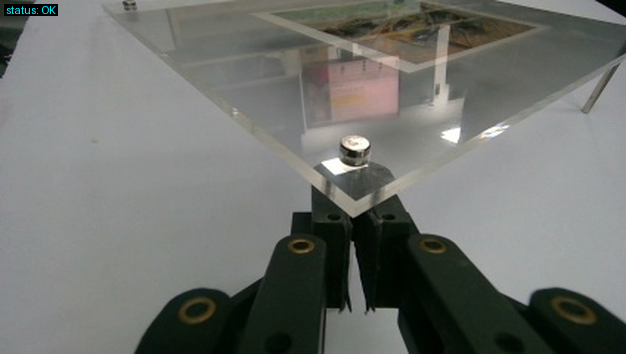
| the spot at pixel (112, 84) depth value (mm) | 181 |
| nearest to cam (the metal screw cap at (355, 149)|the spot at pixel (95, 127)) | metal screw cap at (355, 149) |
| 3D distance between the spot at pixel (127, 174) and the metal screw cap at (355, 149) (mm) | 115 |
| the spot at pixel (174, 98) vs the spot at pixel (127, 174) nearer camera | spot at pixel (127, 174) |
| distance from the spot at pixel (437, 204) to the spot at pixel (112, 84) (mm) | 193 |
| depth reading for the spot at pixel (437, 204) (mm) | 172 |
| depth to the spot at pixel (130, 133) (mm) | 161 |
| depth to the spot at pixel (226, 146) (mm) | 168 |
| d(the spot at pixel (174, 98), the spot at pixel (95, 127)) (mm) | 44 |
